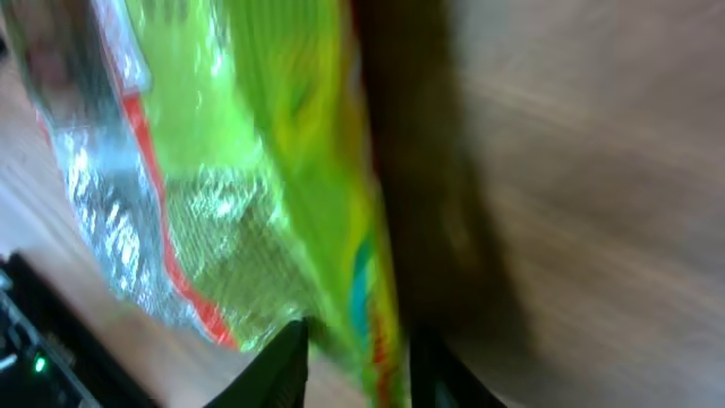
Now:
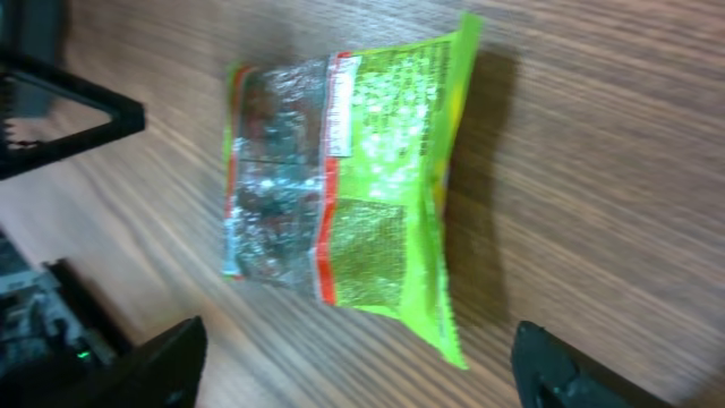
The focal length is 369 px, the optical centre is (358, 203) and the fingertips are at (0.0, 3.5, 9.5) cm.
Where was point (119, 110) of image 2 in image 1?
out of view
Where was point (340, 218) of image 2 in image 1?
[175, 212]
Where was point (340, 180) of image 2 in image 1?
[154, 134]
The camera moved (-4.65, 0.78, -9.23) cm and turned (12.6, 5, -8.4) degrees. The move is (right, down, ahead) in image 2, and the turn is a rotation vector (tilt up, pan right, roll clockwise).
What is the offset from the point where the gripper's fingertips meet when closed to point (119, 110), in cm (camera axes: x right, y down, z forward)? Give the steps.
Same point in image 1: out of view, so can't triangulate
Estimated depth: about 19.4 cm
Right of the camera: about -12.8 cm
Down from the camera: about -4.9 cm
From the fingertips = (right, down, depth) - fingertips = (-12.8, -4.9, 19.4) - (0.0, 3.5, 9.5) = (-12.8, -8.4, 9.9) cm
Between the fingers? no
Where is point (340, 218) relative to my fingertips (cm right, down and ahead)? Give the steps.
Same point in image 1: (175, 212)
Lens distortion: small
Without the rotation = (175, 212) rotated by (-12.6, -5, 8.4) degrees = (123, 265)
Parallax in x = 123 - 340 = -217 px
Pixels from centre = 123 - 358 = -235 px
Depth = (focal length * move right - pixels from centre * move ahead) / parallax = (369 * (-4.65) - (-235) * (-9.23)) / (-217) = (-1715.85 - 2169.05) / (-217) = -3884.9 / (-217) = 17.9 cm
Right of the camera = (x - centre x) * depth / focal length = (340 - 358) * 17.9 / 369 = -0.9 cm
Down from the camera = (y - centre y) * depth / focal length = (218 - 203) * 17.9 / 369 = 0.7 cm
From the fingertips = (right, down, depth) - fingertips = (-0.9, 0.7, 17.9) - (0.0, 3.5, 9.5) = (-0.9, -2.8, 8.4) cm
Between the fingers? no
